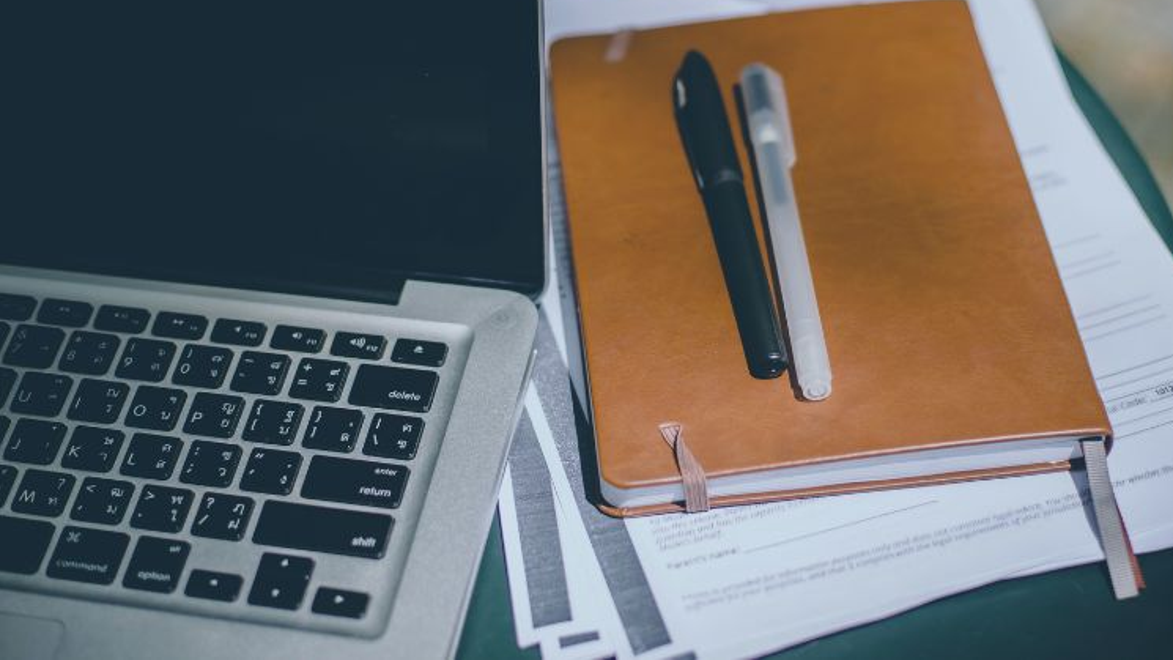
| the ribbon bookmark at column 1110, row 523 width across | 0.3 inches. |
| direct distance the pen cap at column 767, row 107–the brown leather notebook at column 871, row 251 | 2.5 inches. |
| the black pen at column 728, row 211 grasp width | 0.5 inches. |
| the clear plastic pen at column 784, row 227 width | 0.4 inches. |
